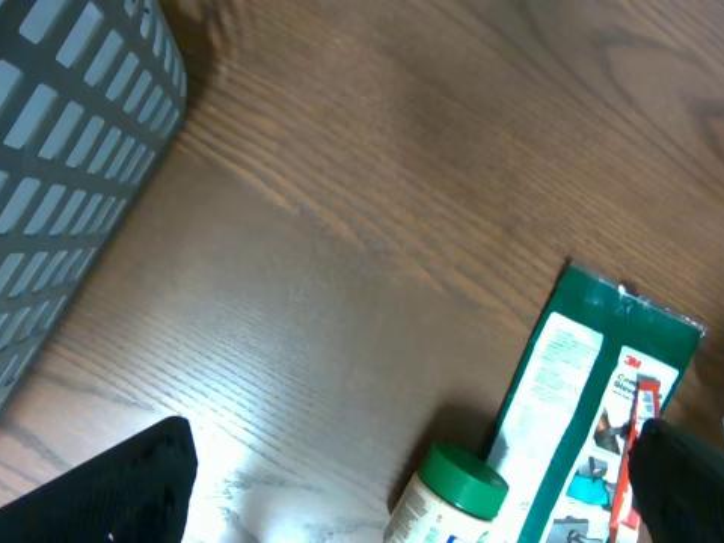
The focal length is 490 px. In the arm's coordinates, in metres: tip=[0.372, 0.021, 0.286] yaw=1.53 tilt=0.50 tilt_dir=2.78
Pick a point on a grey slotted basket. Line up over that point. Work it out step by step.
Grey slotted basket: pixel (14, 211)
Spot straight below the gripper: (341, 319)
Offset right in the image: about -0.149 m
Offset up in the image: about 0.059 m
Image right, in the arm's axes = (cos(yaw), sin(yaw)) = (cos(1.53), sin(1.53)) = (0.041, 0.999)
Image up, in the arm's axes = (-sin(yaw), cos(yaw)) = (-0.999, 0.041)
Move = offset right * image right + offset up * image up = -0.149 * (0.041, 0.999) + 0.059 * (-0.999, 0.041) = (-0.065, -0.146) m
Goal = tip + move = (0.372, 0.021) + (-0.065, -0.146) = (0.307, -0.125) m
Distance to move = sqrt((-0.065)^2 + (-0.146)^2) = 0.160 m
Already lined up (within 0.02 m)? 0.160 >= 0.02, so no
